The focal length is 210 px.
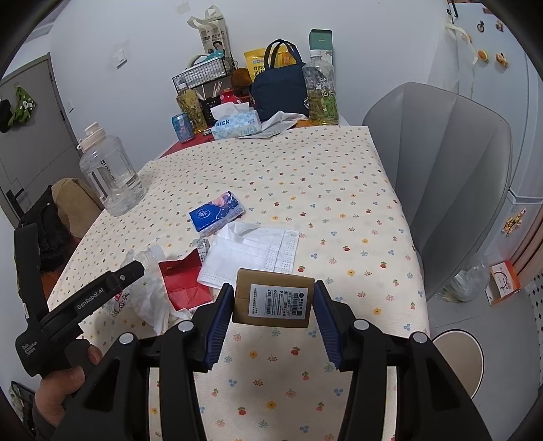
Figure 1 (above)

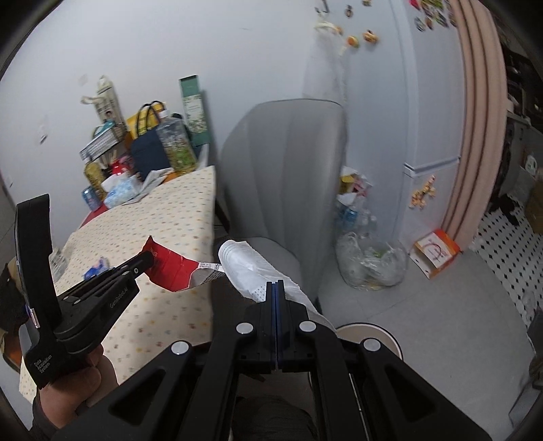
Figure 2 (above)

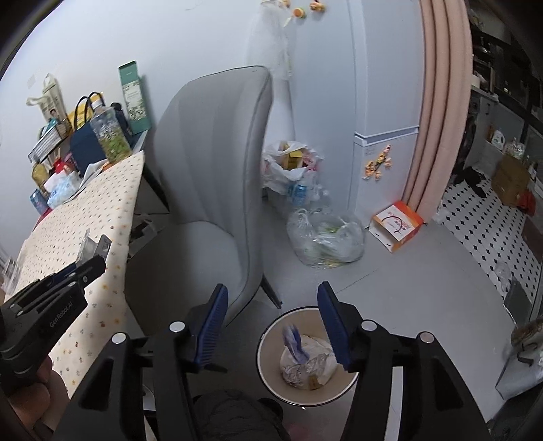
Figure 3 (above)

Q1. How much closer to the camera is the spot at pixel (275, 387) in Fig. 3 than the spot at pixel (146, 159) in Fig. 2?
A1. 9.9 in

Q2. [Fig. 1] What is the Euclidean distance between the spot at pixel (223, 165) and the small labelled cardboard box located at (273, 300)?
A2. about 15.7 in

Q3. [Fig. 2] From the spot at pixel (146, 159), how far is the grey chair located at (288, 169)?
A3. about 21.0 in

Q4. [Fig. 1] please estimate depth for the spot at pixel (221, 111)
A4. about 20.7 in

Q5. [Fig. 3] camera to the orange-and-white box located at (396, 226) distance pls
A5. about 38.1 in

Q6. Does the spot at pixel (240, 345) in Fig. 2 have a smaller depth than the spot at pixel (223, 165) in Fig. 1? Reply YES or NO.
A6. YES

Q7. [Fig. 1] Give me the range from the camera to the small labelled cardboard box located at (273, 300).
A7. about 4.3 in

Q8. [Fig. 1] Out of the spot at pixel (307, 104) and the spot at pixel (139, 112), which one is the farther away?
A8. the spot at pixel (139, 112)

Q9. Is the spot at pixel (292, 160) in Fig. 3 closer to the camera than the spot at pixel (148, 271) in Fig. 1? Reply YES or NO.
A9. NO

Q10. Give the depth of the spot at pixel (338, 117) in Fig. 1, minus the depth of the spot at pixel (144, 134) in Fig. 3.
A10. -7.0 in

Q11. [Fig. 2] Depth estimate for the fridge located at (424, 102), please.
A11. about 19.0 in

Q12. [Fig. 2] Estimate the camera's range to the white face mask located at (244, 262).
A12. about 6.2 in

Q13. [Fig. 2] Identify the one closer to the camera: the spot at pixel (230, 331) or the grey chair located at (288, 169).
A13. the spot at pixel (230, 331)

